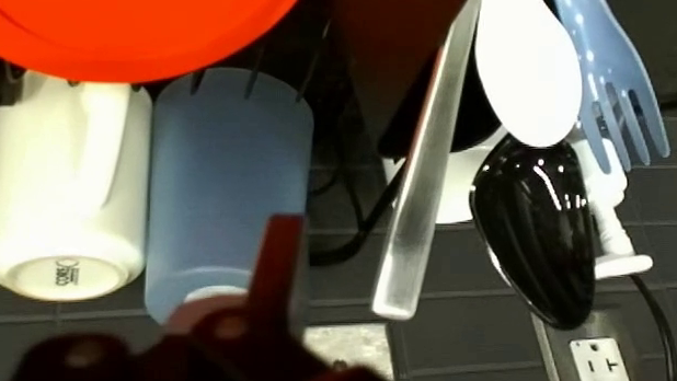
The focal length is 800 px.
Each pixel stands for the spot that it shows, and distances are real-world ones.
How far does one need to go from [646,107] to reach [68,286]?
274 millimetres

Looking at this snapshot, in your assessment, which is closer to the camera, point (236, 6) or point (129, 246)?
point (236, 6)

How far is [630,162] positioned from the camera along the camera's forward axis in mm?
276

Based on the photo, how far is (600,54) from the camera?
0.26m

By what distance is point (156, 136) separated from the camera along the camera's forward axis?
41.5 cm

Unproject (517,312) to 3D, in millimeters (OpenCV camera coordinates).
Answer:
(113, 77, 505)

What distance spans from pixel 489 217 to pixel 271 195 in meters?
0.14

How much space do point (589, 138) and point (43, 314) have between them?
30.4 centimetres

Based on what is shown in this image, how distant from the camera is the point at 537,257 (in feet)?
0.94

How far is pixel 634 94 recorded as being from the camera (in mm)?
270

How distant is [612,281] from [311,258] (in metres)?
0.21

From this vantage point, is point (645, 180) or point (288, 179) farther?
point (645, 180)

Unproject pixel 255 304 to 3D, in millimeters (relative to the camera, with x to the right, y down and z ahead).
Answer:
(-12, 17, 123)

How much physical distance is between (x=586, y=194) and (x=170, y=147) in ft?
0.67

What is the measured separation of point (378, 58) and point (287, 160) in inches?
4.85

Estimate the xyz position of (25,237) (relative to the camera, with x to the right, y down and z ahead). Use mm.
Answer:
(-137, 20, 362)

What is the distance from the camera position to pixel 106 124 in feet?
1.20

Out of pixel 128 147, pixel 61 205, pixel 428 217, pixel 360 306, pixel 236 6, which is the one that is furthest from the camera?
pixel 360 306

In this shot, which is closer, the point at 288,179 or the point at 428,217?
the point at 428,217

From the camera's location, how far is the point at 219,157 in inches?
15.44

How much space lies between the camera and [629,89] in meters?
0.27

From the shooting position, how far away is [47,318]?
436mm

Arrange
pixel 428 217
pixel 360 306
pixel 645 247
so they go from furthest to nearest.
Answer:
pixel 645 247
pixel 360 306
pixel 428 217
